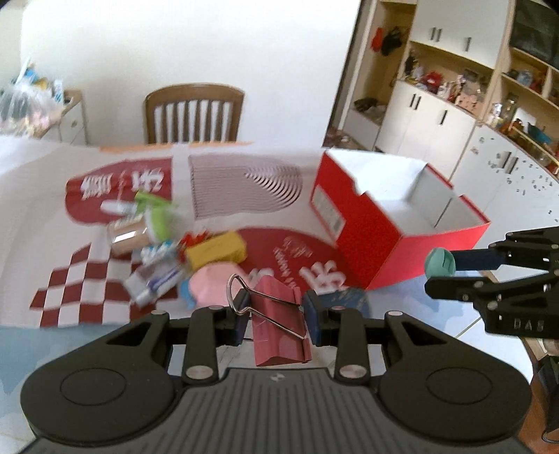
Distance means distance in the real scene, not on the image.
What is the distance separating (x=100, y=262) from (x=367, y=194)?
36.9 centimetres

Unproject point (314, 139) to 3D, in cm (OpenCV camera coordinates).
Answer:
(21.9, -55.2, 145.9)

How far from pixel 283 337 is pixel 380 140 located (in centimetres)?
284.8

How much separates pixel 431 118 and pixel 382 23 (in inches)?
58.58

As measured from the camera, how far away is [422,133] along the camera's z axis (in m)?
2.00

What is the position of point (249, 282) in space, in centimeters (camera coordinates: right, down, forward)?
(-3.4, 6.0, 32.1)

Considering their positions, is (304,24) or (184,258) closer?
(184,258)

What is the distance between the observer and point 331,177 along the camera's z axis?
412 mm

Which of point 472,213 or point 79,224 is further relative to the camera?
point 472,213

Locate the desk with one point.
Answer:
[42,168]

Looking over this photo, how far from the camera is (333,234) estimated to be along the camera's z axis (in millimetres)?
422

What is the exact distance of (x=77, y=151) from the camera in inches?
19.20

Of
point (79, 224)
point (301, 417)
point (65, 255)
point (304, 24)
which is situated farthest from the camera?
point (304, 24)

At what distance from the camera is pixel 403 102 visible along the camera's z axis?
2.12 metres

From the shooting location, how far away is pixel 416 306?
0.34 meters

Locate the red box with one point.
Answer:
(402, 224)

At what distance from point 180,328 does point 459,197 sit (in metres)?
0.55

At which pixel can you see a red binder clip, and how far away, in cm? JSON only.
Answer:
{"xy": [280, 328], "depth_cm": 13.9}

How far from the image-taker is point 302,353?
0.448 feet

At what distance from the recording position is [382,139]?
2.52m
